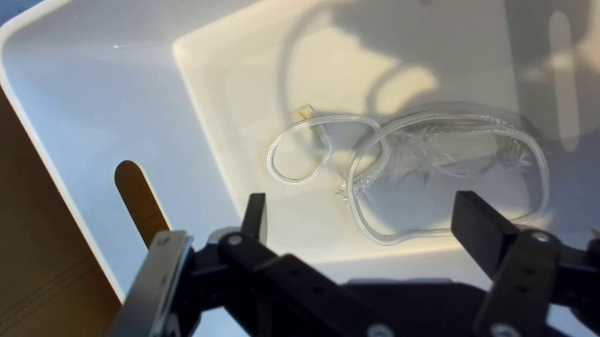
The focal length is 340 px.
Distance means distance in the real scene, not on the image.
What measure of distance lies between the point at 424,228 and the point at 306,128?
0.475ft

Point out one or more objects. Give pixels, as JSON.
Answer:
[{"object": "cord", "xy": [373, 137]}]

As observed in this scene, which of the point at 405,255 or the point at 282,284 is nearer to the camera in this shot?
the point at 282,284

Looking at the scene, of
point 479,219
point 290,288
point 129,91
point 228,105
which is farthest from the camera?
point 228,105

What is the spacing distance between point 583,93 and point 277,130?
24.1 centimetres

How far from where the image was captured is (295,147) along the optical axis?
0.323 metres

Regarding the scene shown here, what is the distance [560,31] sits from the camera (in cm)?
24.6

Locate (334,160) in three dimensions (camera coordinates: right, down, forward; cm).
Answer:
(3.3, -0.7, 31.8)

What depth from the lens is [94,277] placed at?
29.5 cm

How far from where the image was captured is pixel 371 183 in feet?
1.042

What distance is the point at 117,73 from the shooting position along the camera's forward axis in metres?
0.268

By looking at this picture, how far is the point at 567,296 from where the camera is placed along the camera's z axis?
0.348 ft

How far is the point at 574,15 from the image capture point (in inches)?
9.46

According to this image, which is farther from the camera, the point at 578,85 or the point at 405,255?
the point at 405,255

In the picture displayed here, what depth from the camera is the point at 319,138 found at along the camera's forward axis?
31.5cm

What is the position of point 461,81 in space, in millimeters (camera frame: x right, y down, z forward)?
(128, -69, 272)

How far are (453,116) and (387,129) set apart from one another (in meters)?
0.053
